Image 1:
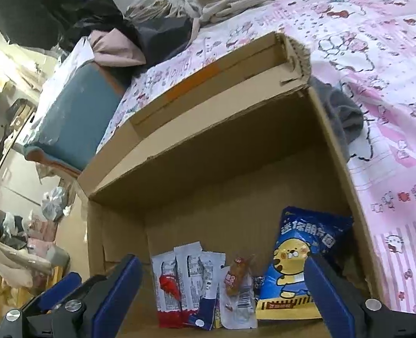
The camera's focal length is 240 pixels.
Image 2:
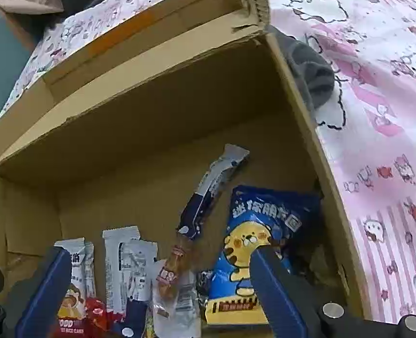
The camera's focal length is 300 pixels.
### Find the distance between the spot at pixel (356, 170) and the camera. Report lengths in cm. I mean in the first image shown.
22.9cm

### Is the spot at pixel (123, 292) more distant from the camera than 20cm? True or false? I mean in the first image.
false

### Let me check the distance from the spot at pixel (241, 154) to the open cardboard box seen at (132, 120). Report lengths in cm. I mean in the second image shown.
9.3cm

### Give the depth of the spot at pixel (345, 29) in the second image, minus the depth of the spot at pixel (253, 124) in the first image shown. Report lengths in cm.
10.9cm

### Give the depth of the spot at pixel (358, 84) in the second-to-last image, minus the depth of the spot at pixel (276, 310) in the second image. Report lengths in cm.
17.4cm

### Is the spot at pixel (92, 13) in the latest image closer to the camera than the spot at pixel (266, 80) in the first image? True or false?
false

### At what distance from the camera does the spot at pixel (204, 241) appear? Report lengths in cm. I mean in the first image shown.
27.9cm

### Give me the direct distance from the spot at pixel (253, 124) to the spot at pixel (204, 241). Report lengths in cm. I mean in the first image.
15.8cm

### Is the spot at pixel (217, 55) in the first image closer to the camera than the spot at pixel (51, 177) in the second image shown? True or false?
false

